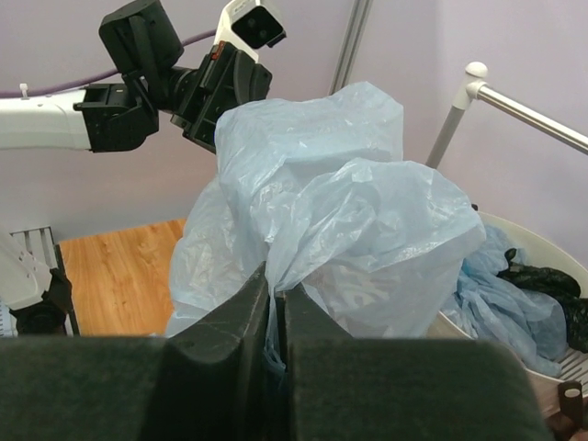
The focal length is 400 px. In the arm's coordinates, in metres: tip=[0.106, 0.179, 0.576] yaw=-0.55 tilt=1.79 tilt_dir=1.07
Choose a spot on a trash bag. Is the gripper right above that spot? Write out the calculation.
Trash bag: pixel (359, 225)
Going straight down, the gripper lands at: (276, 270)
Error right in the image ≈ 0.025 m
Error up in the image ≈ 0.000 m
Image right, in the arm's axes = (cos(yaw), sin(yaw)) = (cos(-0.55), sin(-0.55)) = (0.853, -0.523)
Image up, in the arm's axes = (-sin(yaw), cos(yaw)) = (0.523, 0.853)
Move = error right * image right + error up * image up = 0.025 * (0.853, -0.523) + 0.000 * (0.523, 0.853) = (0.021, -0.013) m
Target = tip + move = (0.106, 0.179) + (0.021, -0.013) = (0.127, 0.166) m
Length of the move = sqrt(0.021^2 + (-0.013)^2) = 0.025 m
Lined up (within 0.02 m)? 0.025 >= 0.02, so no
